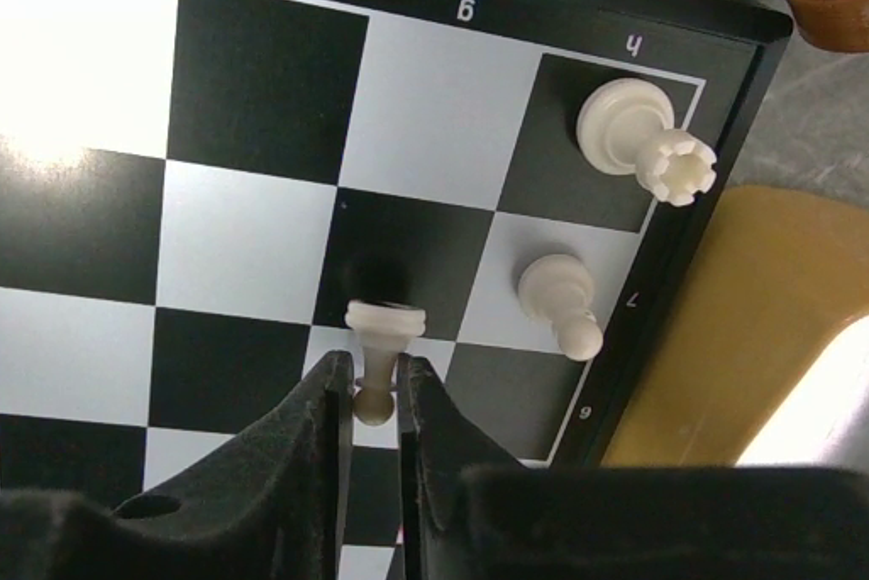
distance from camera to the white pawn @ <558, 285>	14.8 cm
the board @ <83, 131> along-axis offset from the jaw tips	2.0 cm
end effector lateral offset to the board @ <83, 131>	5.1 cm left
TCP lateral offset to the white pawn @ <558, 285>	3.7 cm right
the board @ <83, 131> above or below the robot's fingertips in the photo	above
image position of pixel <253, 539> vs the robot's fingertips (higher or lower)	lower
